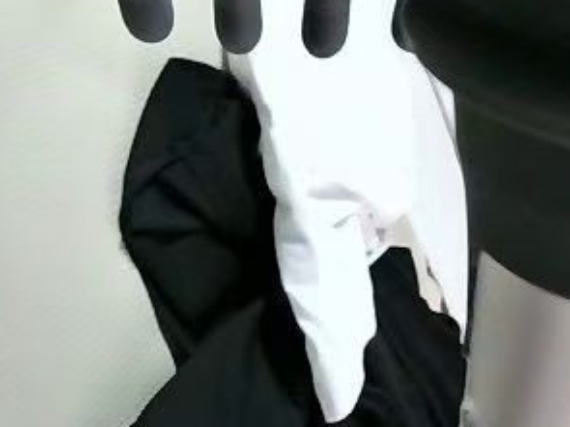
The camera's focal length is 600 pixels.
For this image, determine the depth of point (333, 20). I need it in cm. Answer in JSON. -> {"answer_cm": 15.2}
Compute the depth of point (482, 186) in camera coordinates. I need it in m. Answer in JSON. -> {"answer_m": 0.063}
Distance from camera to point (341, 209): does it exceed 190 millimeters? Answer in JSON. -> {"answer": true}
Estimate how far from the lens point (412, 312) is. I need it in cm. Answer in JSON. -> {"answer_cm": 42.4}
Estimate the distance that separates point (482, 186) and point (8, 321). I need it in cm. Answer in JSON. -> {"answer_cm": 21.7}
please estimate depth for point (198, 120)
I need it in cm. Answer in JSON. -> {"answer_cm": 31.1}
